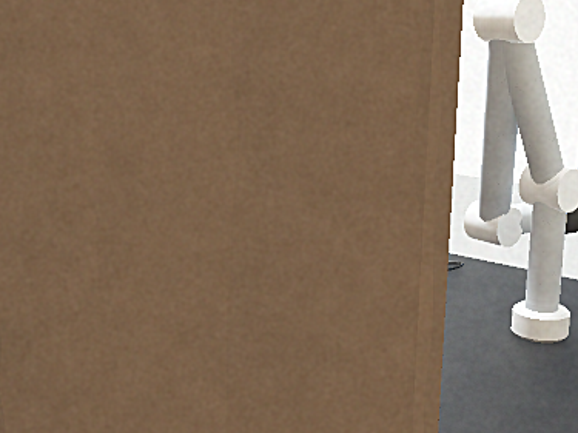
- what is distance of the spot at pixel [521, 124] to the camera
Don't use digits.
- one hundred four centimetres
- Is it the case that the spot at pixel [504, 187] lies farther from the camera than the spot at pixel [295, 79]? Answer yes or no.
- yes
- Tell me which of the spot at pixel [517, 270] and the spot at pixel [489, 159] sits nearer to the lens.
- the spot at pixel [489, 159]
- How far does the spot at pixel [487, 219] lie from the point of view of this shot? Don't use digits.
- one hundred seventeen centimetres
- Give me the depth of the spot at pixel [535, 228]. Don't use digits.
- one hundred nine centimetres
- how far apart the spot at pixel [521, 124] and the spot at pixel [535, 228]
Don't use digits.
- fourteen centimetres
